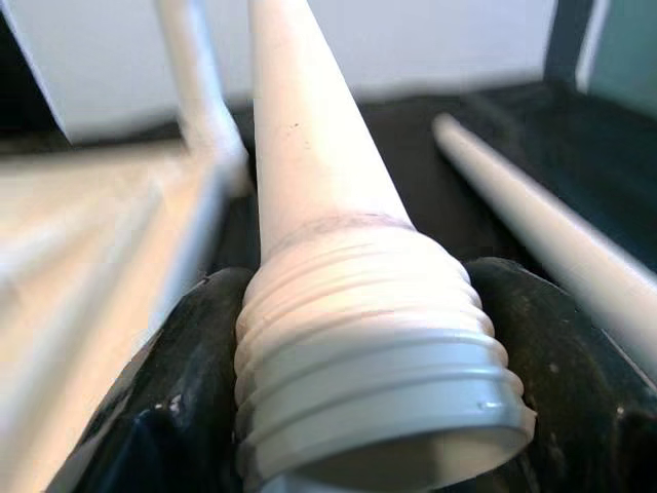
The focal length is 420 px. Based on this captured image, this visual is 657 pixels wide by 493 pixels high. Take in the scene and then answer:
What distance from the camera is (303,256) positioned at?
70 mm

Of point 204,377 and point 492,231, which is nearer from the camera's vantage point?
point 204,377

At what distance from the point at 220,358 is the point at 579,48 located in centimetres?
73.4

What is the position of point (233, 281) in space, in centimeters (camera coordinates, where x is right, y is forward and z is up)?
(-1.8, 7.7, -0.8)

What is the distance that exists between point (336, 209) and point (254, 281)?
0.021m

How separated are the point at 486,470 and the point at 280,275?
0.149 ft

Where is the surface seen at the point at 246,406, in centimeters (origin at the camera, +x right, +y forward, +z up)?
(-1.2, 6.1, -2.5)

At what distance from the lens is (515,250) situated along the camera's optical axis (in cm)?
26.4

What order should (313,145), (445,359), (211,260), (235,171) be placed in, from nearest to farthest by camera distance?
(445,359)
(313,145)
(211,260)
(235,171)

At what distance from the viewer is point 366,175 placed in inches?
3.66

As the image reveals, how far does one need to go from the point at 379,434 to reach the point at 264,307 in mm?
26

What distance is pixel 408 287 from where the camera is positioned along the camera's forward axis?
0.063m

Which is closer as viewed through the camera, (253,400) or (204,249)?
(253,400)

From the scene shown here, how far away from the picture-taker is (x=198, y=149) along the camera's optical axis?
368 mm

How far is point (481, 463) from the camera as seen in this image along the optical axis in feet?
0.210

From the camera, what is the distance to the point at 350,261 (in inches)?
2.60

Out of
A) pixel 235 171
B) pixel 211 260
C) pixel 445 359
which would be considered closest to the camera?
pixel 445 359

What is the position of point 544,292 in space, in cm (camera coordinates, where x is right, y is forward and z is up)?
(3.6, 6.8, -0.9)

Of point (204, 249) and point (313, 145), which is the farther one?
point (204, 249)

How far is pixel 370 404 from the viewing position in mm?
54

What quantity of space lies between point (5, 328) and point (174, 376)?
177 millimetres

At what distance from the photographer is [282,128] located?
0.358 feet

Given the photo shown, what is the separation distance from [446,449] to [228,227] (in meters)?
0.229
